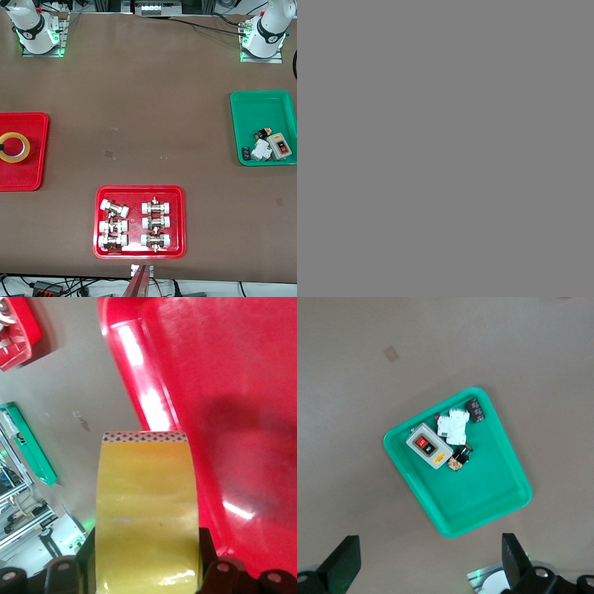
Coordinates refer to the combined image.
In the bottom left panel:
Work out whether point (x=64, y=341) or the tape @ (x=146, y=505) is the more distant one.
point (x=64, y=341)

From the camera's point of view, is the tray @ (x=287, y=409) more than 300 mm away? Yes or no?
no

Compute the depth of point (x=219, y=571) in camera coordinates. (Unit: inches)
4.4 in

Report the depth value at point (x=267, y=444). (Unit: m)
0.208 m

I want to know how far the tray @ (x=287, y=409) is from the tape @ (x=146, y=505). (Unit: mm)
115 mm

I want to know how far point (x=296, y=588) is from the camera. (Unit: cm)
9.8 cm

